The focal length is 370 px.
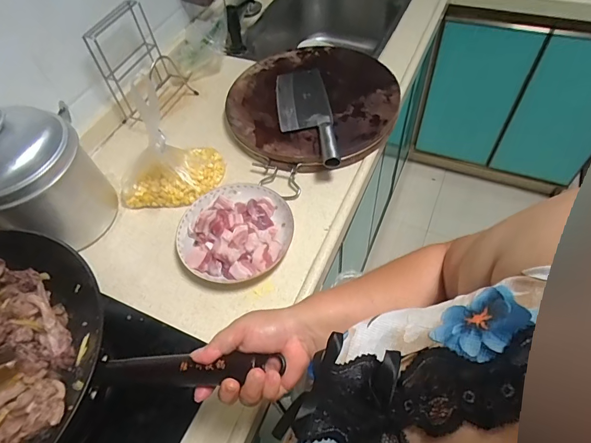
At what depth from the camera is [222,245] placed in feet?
2.019

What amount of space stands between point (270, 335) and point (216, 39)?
816mm

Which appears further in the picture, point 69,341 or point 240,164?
point 240,164

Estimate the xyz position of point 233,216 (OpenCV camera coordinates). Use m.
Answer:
(-0.106, -0.009, 0.640)

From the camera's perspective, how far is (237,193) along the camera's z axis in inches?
27.85

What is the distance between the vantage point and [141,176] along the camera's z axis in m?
0.763

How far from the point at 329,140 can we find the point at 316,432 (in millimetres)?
551

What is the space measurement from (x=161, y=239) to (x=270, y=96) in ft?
1.396

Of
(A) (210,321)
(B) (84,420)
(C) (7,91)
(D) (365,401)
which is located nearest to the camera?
(D) (365,401)

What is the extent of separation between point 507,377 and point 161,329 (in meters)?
0.515

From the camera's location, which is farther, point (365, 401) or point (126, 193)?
point (126, 193)

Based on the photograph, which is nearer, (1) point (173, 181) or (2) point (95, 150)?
(1) point (173, 181)

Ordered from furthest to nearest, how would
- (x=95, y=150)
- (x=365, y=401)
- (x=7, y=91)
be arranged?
(x=95, y=150) → (x=7, y=91) → (x=365, y=401)

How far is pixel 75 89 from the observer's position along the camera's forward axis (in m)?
0.794

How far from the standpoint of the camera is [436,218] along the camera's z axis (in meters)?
1.822

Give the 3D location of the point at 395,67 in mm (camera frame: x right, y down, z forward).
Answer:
(419, -646, 1564)

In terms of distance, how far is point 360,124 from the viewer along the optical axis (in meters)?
0.760

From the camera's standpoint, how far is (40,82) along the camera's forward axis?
72.7 cm

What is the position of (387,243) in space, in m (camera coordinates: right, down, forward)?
(0.450, 0.108, 1.824)

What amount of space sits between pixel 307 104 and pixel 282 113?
59 millimetres

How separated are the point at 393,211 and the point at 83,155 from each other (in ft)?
4.737

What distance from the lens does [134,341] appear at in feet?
1.915

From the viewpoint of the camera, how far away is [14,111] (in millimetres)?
582
